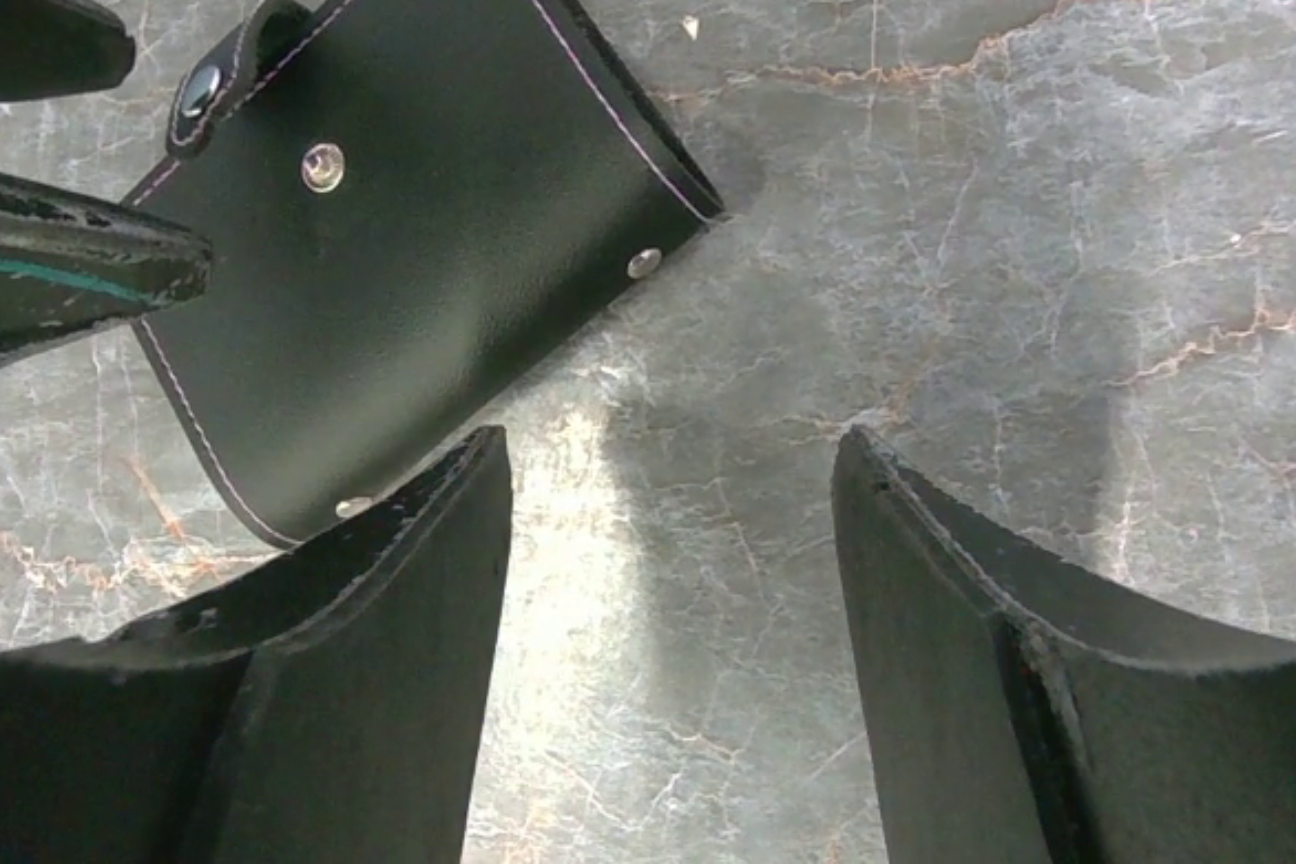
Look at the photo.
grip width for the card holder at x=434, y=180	74 mm
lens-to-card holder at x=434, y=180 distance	165 mm
